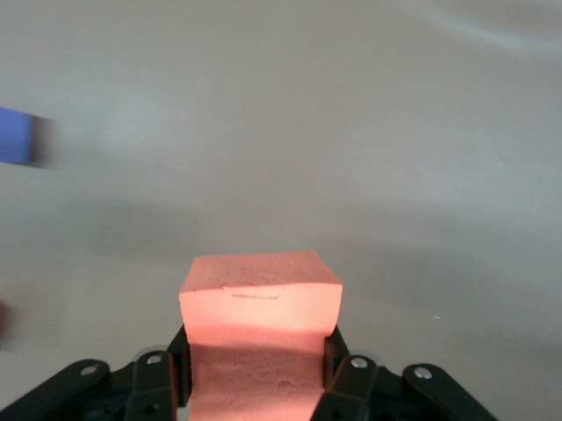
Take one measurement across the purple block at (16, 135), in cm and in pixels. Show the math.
True span ~ 5.8 cm
Endpoints: (16, 111), (16, 162)
Apparent span = 162 - 111 = 51 px
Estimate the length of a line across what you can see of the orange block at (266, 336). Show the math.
True span ~ 5.4 cm
Endpoints: (187, 336), (325, 336)
Apparent span = 325 - 187 = 138 px
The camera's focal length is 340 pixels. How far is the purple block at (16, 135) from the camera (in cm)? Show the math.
Depth = focal length * true span / apparent span = 340 * 5.8 / 51 = 38.7 cm
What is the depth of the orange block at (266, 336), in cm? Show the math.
Depth = focal length * true span / apparent span = 340 * 5.4 / 138 = 13.3 cm
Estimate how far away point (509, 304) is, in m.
0.44
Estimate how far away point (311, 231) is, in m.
0.42
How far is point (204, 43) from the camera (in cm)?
39.1
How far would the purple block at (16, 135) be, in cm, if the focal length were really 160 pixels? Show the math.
Depth = focal length * true span / apparent span = 160 * 5.8 / 51 = 18.2 cm
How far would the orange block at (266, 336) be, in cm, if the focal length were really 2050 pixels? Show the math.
Depth = focal length * true span / apparent span = 2050 * 5.4 / 138 = 80.2 cm
